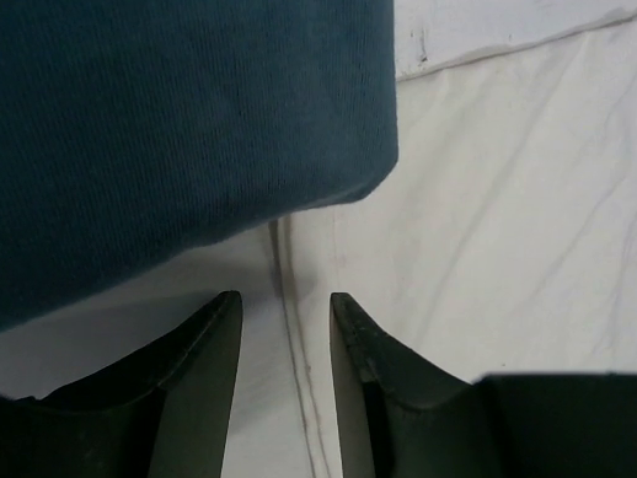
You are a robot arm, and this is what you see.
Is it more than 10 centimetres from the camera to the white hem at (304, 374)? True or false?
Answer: True.
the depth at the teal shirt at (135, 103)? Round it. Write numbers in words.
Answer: Seven centimetres.
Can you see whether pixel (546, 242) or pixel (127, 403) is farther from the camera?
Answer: Pixel (546, 242).
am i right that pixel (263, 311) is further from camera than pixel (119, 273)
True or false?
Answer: True.
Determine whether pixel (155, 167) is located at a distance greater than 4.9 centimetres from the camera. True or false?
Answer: True.
